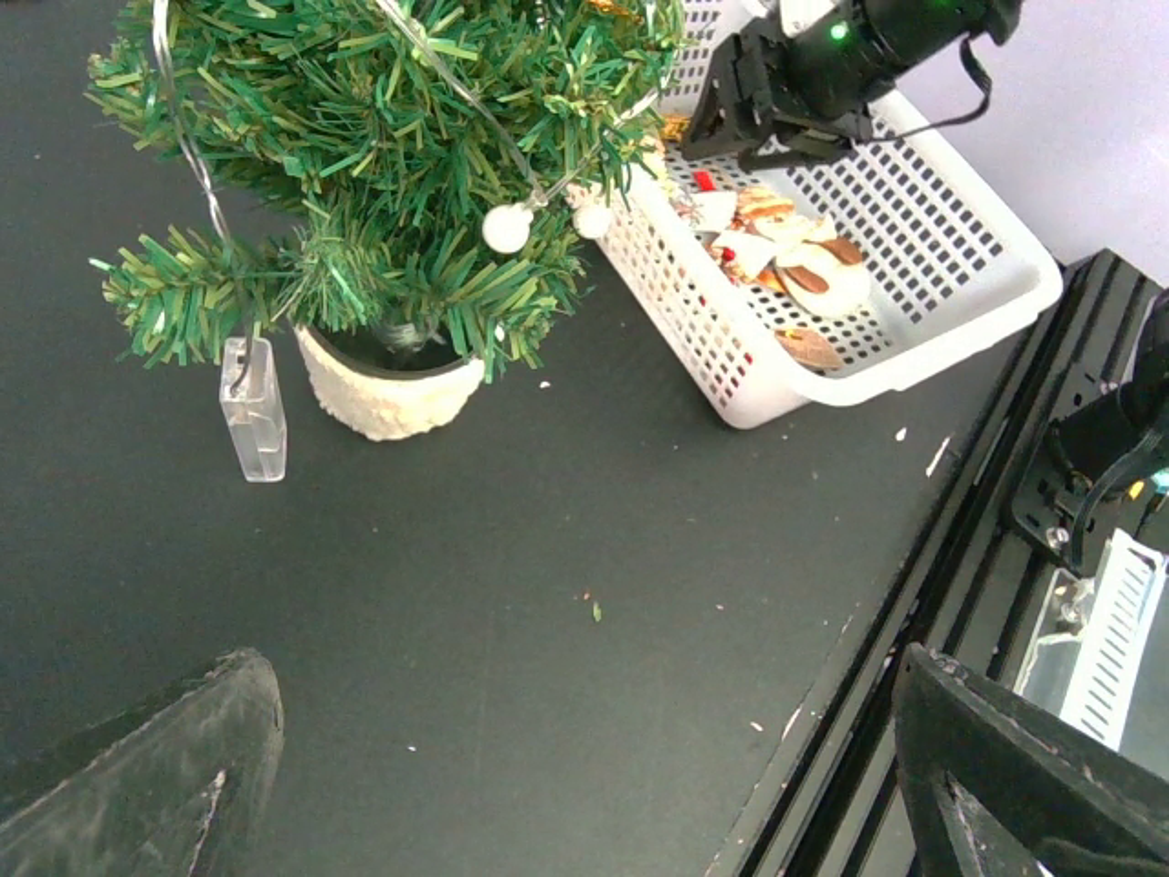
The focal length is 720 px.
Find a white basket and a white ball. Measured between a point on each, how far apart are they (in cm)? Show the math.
White basket: at (959, 269), depth ≈ 50.0 cm
White ball: at (508, 223), depth ≈ 23.3 cm
Offset in the image plane ≈ 29.2 cm
Depth offset = 50.0 − 23.3 = 26.7 cm
Straight-line distance = √(offset in the image plane² + depth offset²) = √(29.2² + 26.7²) = 39.6 cm
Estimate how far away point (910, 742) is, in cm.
9.0
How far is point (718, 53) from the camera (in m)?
0.454
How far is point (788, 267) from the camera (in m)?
0.513
